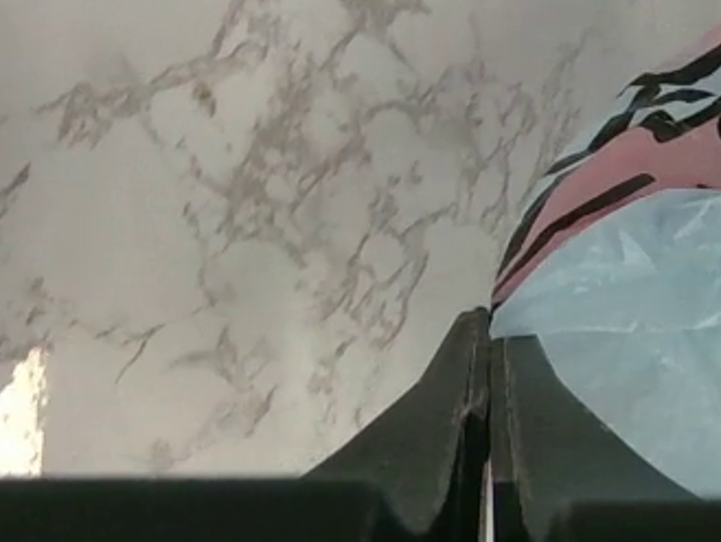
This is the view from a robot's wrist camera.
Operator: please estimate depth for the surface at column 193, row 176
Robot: Approx. 222 mm.
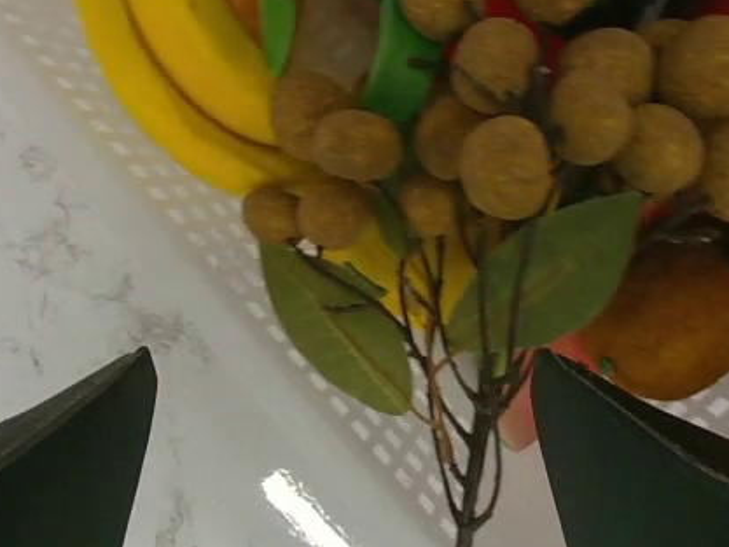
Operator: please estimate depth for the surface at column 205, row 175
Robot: Approx. 238 mm.
